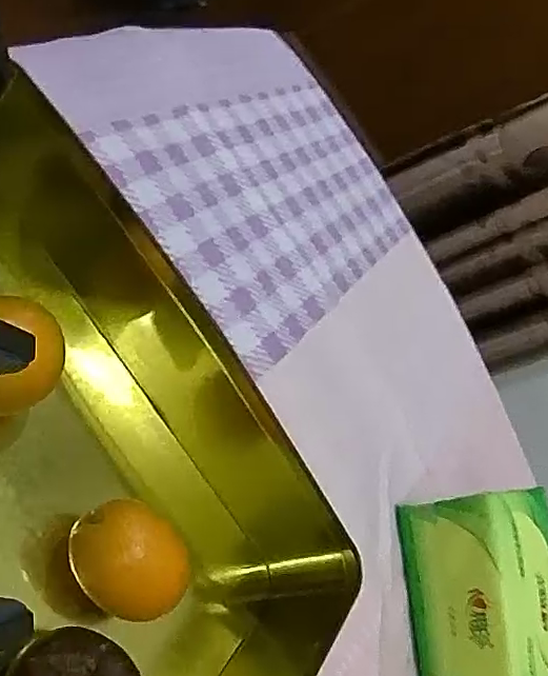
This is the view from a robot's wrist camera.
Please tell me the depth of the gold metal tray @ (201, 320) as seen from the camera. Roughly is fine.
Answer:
215 mm
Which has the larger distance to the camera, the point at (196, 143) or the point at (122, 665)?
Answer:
The point at (196, 143)
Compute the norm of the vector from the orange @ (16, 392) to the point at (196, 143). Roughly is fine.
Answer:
201 mm
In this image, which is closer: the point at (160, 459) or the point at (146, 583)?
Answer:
The point at (146, 583)
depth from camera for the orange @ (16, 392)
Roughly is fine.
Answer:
174 mm
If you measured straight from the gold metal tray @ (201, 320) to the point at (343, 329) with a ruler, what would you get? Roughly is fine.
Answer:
164 mm
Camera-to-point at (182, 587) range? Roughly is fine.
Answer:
187 mm
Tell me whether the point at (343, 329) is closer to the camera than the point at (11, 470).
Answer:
Nope
